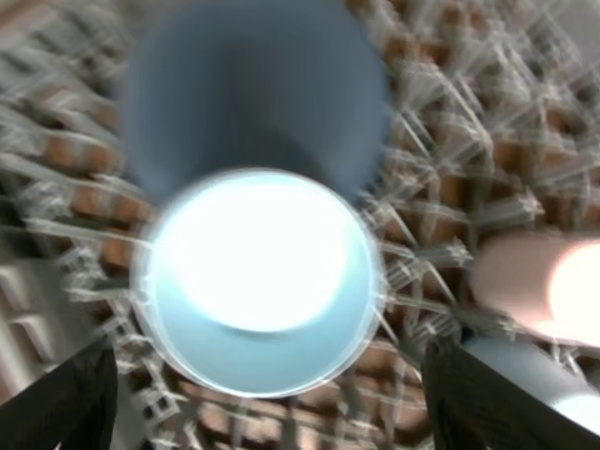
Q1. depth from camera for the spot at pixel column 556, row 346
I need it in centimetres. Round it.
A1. approx. 32 cm

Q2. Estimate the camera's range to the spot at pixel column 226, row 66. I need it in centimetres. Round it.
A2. approx. 26 cm

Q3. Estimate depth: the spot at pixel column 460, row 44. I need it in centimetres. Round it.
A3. approx. 35 cm

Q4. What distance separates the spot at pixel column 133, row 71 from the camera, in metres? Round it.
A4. approx. 0.26 m

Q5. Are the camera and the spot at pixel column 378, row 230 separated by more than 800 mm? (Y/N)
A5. N

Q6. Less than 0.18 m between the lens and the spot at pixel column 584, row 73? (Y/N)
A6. N

